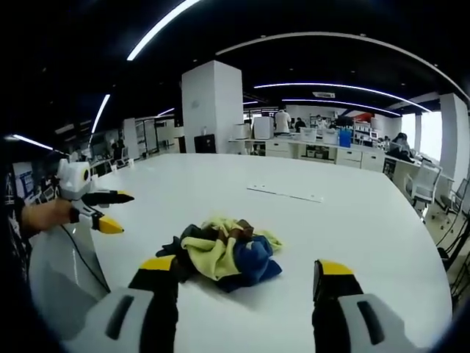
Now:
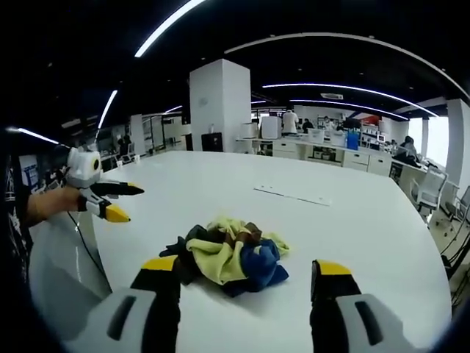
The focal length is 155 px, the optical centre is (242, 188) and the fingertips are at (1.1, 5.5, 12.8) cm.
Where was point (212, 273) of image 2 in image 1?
[207, 269]
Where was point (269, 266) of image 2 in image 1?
[261, 260]
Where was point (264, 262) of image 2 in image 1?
[257, 257]
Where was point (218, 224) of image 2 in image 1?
[212, 223]
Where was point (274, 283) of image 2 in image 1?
[267, 277]
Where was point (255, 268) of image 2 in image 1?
[248, 263]
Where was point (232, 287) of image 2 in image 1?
[227, 283]
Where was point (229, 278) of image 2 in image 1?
[223, 273]
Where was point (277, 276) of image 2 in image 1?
[270, 271]
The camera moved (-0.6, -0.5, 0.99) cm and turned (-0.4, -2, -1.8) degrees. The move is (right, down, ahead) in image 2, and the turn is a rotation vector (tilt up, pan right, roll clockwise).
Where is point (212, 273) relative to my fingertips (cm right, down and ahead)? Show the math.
Match in image 1: (207, 269)
Lens distortion: too large to triangulate
Estimated depth ≈ 20.8 cm
Right of the camera ≈ -4.6 cm
Down from the camera ≈ 12.9 cm
Offset = (right, down, depth) − fingertips = (-4.6, 12.9, 20.8) − (1.1, 5.5, 12.8) = (-5.7, 7.4, 8.0) cm
Between the fingers? no
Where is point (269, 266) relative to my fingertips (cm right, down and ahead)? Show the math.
Match in image 1: (261, 260)
Lens distortion: small
Corrected for the turn = (261, 260) rotated by (0.4, 2, 1.8) degrees = (264, 260)
Parallax in y = 260 − 266 = -6 px, too small to triangulate
Estimated depth ≈ 19.4 cm
Right of the camera ≈ 3.6 cm
Down from the camera ≈ 10.9 cm
Offset = (right, down, depth) − fingertips = (3.6, 10.9, 19.4) − (1.1, 5.5, 12.8) = (2.5, 5.4, 6.6) cm
Between the fingers? no
